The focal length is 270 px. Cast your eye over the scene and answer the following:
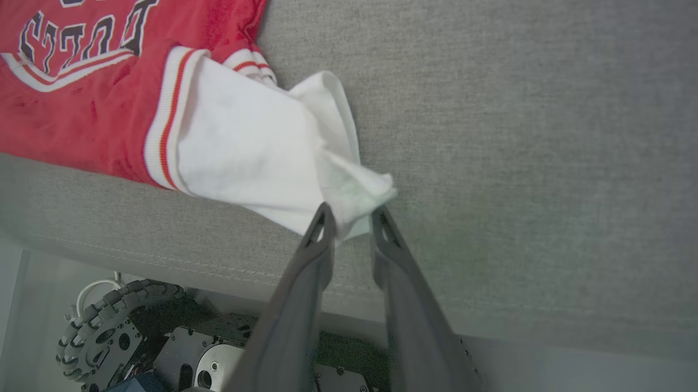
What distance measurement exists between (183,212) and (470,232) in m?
0.171

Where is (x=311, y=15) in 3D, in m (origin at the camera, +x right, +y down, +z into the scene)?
(-0.020, -0.097, 0.143)

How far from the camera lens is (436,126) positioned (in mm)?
125

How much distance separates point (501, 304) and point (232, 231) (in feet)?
0.491

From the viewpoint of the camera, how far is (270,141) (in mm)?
128

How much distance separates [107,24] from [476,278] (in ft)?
0.935

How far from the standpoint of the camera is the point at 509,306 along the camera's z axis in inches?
4.69

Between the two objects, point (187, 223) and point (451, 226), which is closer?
point (451, 226)

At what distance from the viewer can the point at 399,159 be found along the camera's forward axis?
5.06 inches

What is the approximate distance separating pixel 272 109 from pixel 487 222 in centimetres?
11.4

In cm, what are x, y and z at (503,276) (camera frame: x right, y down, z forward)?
(7.1, 3.8, 11.9)

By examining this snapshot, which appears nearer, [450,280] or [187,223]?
[450,280]

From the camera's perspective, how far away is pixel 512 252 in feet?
0.386

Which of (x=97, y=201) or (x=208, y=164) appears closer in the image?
(x=208, y=164)

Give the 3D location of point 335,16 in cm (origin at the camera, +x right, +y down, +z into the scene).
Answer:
(-0.7, -9.4, 13.9)

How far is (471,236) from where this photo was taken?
0.401 feet

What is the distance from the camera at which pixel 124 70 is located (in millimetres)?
157

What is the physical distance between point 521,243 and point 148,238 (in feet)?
0.733

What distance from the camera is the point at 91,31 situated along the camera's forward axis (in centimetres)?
18.1

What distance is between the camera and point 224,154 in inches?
5.18

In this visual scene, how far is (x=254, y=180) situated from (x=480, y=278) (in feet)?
0.387
